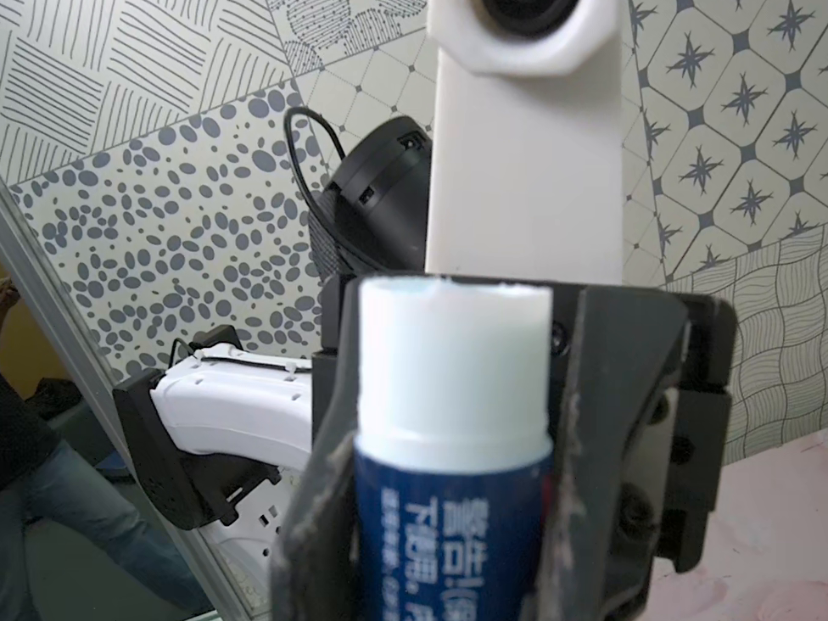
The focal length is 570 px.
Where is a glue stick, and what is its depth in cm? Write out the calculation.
Position in the image: (454, 448)
Edges: (363, 593), (529, 593)
Size in the image = 529 - 363 = 166 px
True size ≈ 1.9 cm
Depth = focal length × true size / size in the image = 570 × 1.9 / 166 = 6.5 cm
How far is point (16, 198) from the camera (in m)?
0.589
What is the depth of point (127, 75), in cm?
55.7
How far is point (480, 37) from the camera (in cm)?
10.7
